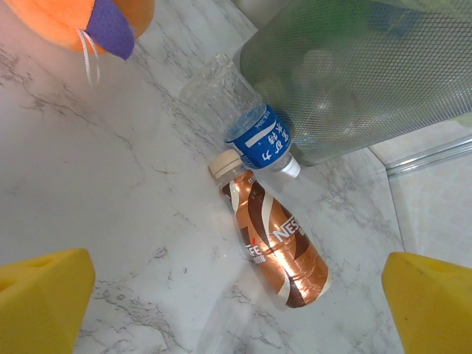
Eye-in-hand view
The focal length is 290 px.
Tell me how far the end effector's fingertips are from the orange plush toy at pixel (x=73, y=22). (Unit: meters) Answer: 0.179 metres
Operator question: is the brown bottle at pixel (x=276, y=243) to the gripper's left in this view? Answer: No
How far left or right should I steer the arm to line up with the bin at pixel (x=355, y=81) (meters)? Answer: 0.116 metres to the right
Which vertical adjustment, up or down in the camera picture, aims the jaws straight at the bin at pixel (x=355, y=81)? Answer: Up
